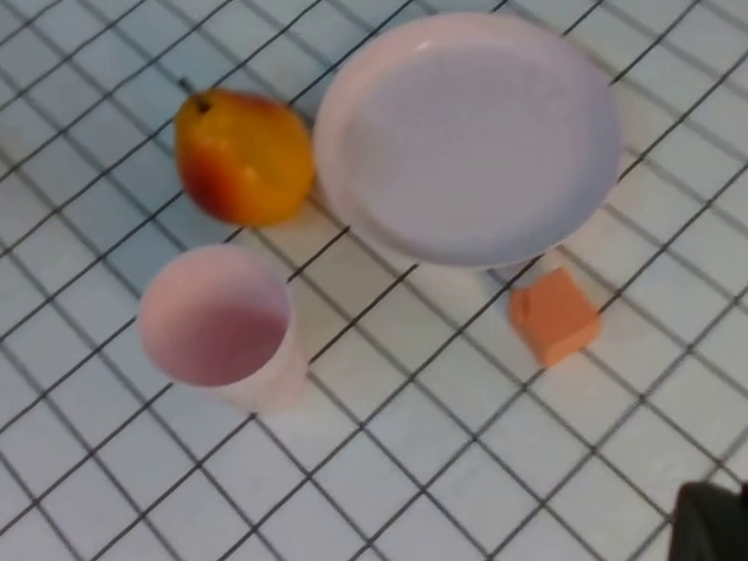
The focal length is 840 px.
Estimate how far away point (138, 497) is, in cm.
44.5
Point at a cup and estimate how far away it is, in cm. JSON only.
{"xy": [221, 322], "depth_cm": 44.3}
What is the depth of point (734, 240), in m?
0.472
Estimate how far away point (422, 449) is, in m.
0.439
